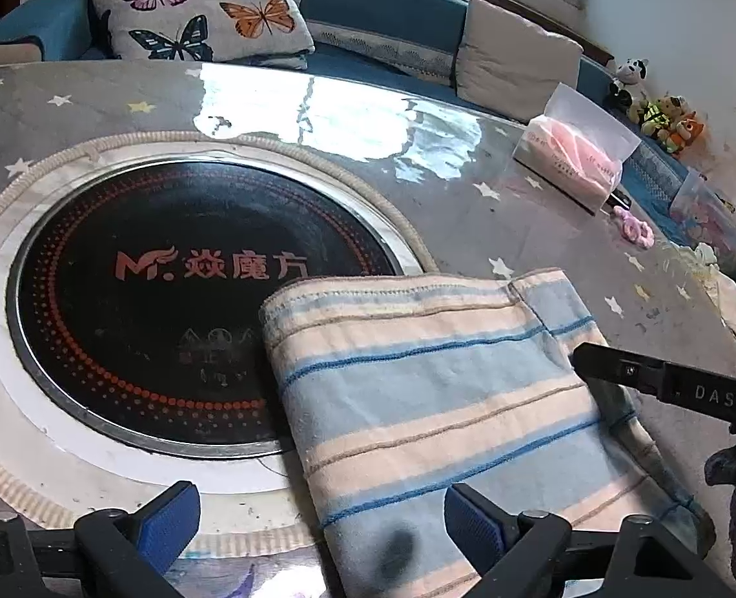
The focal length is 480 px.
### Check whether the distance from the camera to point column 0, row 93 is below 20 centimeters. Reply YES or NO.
NO.

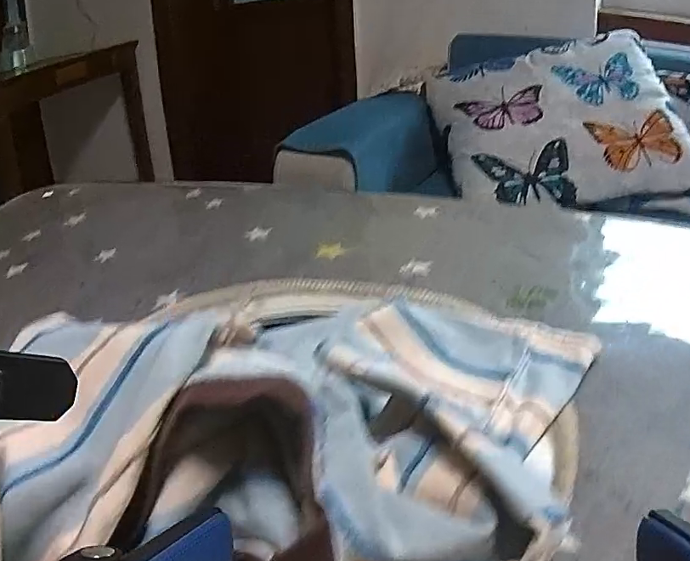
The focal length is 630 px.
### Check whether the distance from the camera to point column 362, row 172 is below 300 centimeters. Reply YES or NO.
YES.

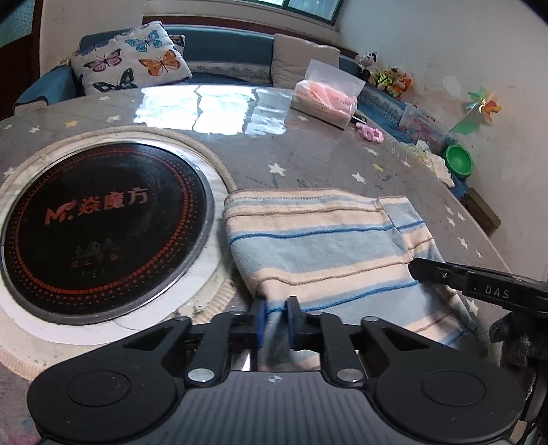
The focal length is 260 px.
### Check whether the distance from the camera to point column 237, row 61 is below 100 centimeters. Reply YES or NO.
NO.

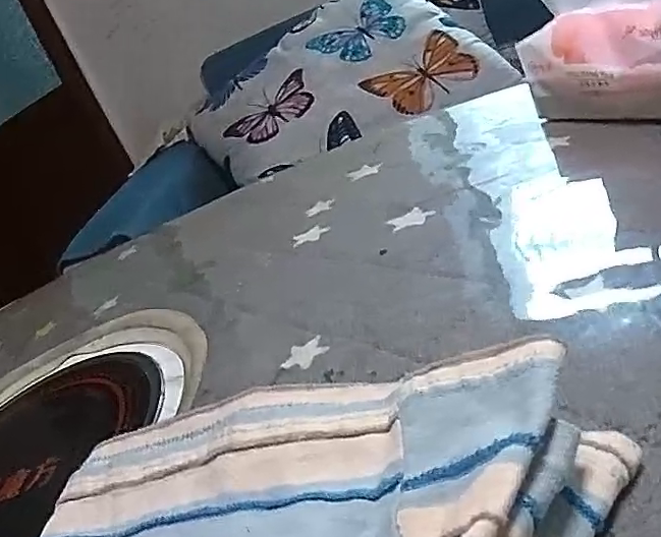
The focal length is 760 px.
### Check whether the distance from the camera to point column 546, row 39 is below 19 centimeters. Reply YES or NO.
NO.

